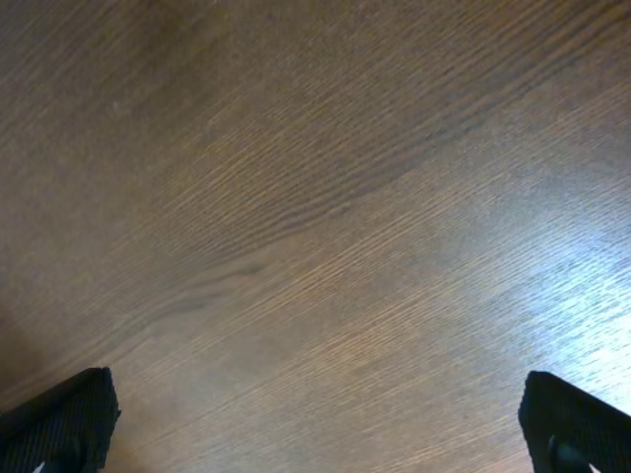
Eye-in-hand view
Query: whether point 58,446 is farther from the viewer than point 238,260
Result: no
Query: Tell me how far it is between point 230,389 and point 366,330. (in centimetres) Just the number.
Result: 11.6
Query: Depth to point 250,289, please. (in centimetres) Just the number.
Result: 29.9
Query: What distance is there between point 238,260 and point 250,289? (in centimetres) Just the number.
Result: 2.2
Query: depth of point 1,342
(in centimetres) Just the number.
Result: 34.3
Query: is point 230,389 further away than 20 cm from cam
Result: yes
